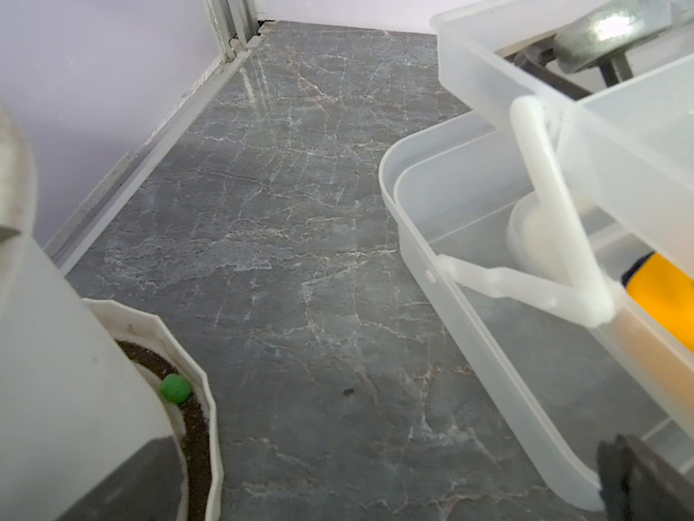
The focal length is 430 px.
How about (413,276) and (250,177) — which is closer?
(413,276)

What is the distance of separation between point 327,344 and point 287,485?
0.057 m

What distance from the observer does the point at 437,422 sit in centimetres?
18.6

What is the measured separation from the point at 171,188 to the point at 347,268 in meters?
0.136

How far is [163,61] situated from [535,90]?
335 mm

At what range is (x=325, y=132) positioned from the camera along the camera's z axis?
0.307 metres

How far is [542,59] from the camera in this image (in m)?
0.132

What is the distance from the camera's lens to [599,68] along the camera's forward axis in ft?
0.424

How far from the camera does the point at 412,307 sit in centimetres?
21.8

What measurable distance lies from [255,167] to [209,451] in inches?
6.67

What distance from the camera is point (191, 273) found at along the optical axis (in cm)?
24.6

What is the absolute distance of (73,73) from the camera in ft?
0.962

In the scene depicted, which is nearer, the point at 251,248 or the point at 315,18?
the point at 251,248

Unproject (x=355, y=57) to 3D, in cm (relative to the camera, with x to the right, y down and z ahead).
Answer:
(0.8, -16.7, 36.7)

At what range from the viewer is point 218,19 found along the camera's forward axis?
1.289 ft

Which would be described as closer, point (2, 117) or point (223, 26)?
point (2, 117)

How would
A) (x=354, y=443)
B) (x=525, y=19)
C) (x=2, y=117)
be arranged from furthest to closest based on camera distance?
(x=354, y=443) → (x=525, y=19) → (x=2, y=117)

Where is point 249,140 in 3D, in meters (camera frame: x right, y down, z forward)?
(-0.069, -0.082, 0.314)

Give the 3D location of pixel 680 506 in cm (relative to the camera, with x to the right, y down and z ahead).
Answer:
(5.6, 3.8, 7.2)

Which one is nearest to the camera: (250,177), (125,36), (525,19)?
(525,19)

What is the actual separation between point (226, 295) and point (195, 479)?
83mm

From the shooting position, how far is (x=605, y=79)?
0.131 m

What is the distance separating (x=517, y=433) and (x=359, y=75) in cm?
27.7
